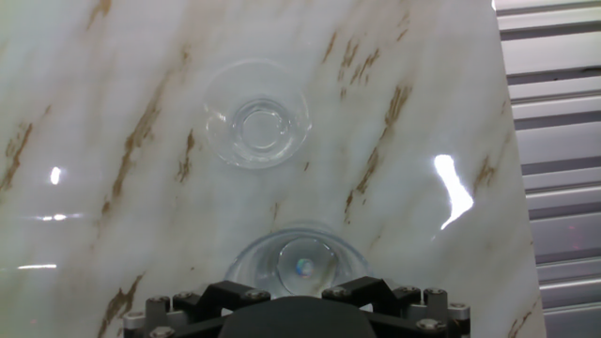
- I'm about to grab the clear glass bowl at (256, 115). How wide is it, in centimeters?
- Just about 8.7 cm.
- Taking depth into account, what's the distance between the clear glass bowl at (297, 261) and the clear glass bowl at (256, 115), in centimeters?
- I'd say 12.6 cm.
